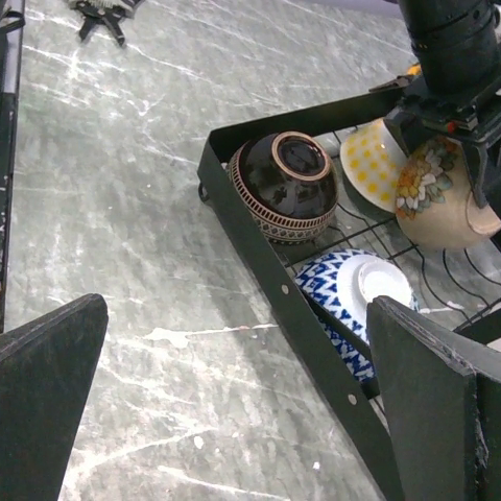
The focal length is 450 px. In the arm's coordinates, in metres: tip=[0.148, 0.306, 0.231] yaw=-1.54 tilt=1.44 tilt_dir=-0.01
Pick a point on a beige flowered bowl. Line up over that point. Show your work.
Beige flowered bowl: pixel (439, 216)
Where the gripper would land: (159, 429)
Error right in the picture ≈ 0.222 m
Error up in the picture ≈ 0.180 m
Picture right, in the arm's axes = (cos(yaw), sin(yaw)) = (cos(-1.54), sin(-1.54)) = (0.031, -1.000)
Picture up, in the arm's axes = (-sin(yaw), cos(yaw)) = (1.000, 0.031)
Move = error right * picture right + error up * picture up = 0.222 * (0.031, -1.000) + 0.180 * (1.000, 0.031) = (0.187, -0.216) m
New position = tip + move = (0.148, 0.306) + (0.187, -0.216) = (0.335, 0.090) m
Distance to move = sqrt(0.187^2 + (-0.216)^2) = 0.286 m
Already lined up (within 0.02 m)? 0.286 >= 0.02, so no
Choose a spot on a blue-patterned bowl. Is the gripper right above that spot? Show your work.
Blue-patterned bowl: pixel (348, 276)
Where the gripper would land: (159, 429)
Error right in the picture ≈ 0.128 m
Error up in the picture ≈ 0.110 m
Picture right, in the arm's axes = (cos(yaw), sin(yaw)) = (cos(-1.54), sin(-1.54)) = (0.031, -1.000)
Picture up, in the arm's axes = (-sin(yaw), cos(yaw)) = (1.000, 0.031)
Move = error right * picture right + error up * picture up = 0.128 * (0.031, -1.000) + 0.110 * (1.000, 0.031) = (0.114, -0.125) m
New position = tip + move = (0.148, 0.306) + (0.114, -0.125) = (0.262, 0.181) m
Distance to move = sqrt(0.114^2 + (-0.125)^2) = 0.169 m
Lined up (within 0.02 m)? 0.169 >= 0.02, so no
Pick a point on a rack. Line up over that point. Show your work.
Rack: pixel (490, 287)
Where the gripper would land: (159, 429)
Error right in the picture ≈ 0.342 m
Error up in the picture ≈ 0.166 m
Picture right, in the arm's axes = (cos(yaw), sin(yaw)) = (cos(-1.54), sin(-1.54)) = (0.031, -1.000)
Picture up, in the arm's axes = (-sin(yaw), cos(yaw)) = (1.000, 0.031)
Move = error right * picture right + error up * picture up = 0.342 * (0.031, -1.000) + 0.166 * (1.000, 0.031) = (0.177, -0.337) m
New position = tip + move = (0.148, 0.306) + (0.177, -0.337) = (0.325, -0.031) m
Distance to move = sqrt(0.177^2 + (-0.337)^2) = 0.381 m
Already lined up (within 0.02 m)? 0.381 >= 0.02, so no
